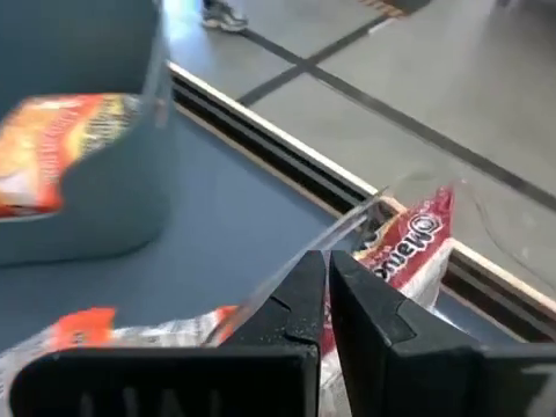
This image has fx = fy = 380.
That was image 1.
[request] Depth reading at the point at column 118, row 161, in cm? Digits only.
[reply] 21.3
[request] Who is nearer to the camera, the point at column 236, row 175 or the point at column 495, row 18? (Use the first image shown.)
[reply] point at column 236, row 175
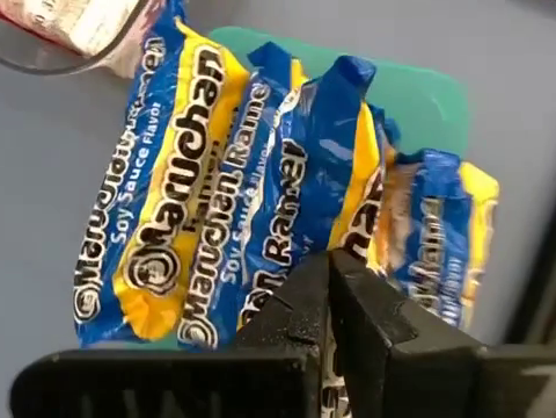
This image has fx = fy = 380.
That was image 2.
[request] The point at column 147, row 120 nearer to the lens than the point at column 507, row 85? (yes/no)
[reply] Yes
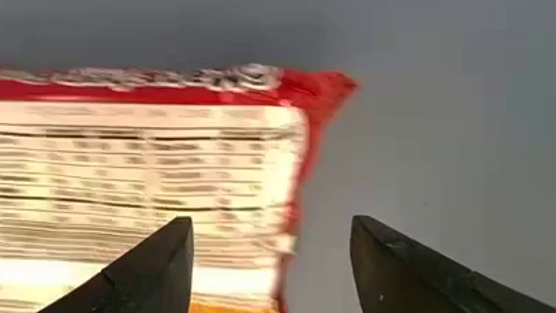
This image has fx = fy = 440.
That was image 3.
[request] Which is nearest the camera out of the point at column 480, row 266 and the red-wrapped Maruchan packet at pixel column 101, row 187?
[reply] red-wrapped Maruchan packet at pixel column 101, row 187
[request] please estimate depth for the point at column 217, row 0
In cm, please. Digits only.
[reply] 13.9
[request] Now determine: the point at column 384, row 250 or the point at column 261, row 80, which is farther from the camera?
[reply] point at column 261, row 80
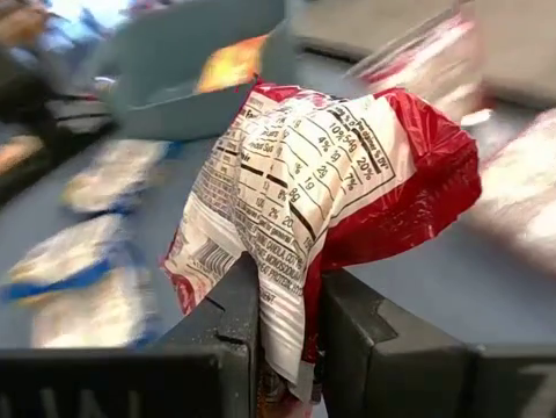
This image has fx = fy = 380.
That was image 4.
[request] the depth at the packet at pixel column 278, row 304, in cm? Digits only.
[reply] 8.1
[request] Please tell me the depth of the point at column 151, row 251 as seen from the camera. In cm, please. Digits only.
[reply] 39.2
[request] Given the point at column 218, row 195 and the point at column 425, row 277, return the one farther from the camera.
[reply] point at column 425, row 277
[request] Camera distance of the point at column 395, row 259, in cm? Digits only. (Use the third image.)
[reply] 8.4
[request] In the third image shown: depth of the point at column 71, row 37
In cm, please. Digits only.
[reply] 13.9
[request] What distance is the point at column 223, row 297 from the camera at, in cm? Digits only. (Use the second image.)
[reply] 12.2
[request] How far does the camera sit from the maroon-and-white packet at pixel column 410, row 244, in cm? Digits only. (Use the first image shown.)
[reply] 16.5
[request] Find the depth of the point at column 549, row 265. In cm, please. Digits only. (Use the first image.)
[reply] 120.3
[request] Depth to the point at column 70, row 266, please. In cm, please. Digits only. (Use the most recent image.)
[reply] 32.2
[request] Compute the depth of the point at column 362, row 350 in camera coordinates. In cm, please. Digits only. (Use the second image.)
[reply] 7.2
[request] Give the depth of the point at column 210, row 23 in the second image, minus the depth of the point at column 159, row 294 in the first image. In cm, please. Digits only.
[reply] -4.3
